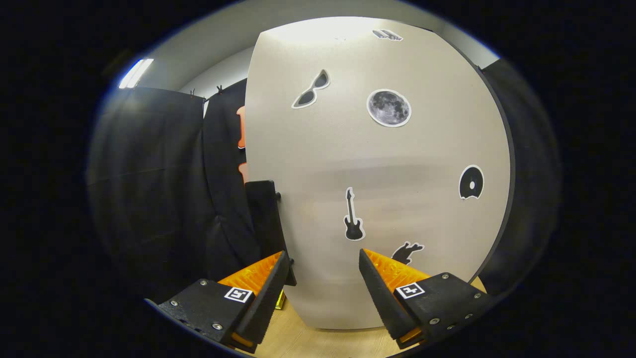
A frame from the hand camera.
1. Camera distance of the surface at (192,193) (mm)? Reply in plain English.
In camera coordinates, the surface at (192,193) has a depth of 668 mm.
2. How much distance separates the camera from the surface at (214,141) (mm)? Reply in plain English.
From where the picture was taken, the surface at (214,141) is about 743 mm away.
3. Find the distance between the surface at (185,201) and the surface at (192,193). (in mm) Reply in plain English.
The real-world distance between the surface at (185,201) and the surface at (192,193) is approximately 67 mm.
4. Range to the surface at (195,190) (mm)? Reply in plain English.
The range from the camera to the surface at (195,190) is 684 mm.
5. In three-dimensional space, how far apart are the surface at (411,291) and the surface at (185,177) (mm)? Reply in plain English.
The 3D distance between the surface at (411,291) and the surface at (185,177) comes to 974 mm.
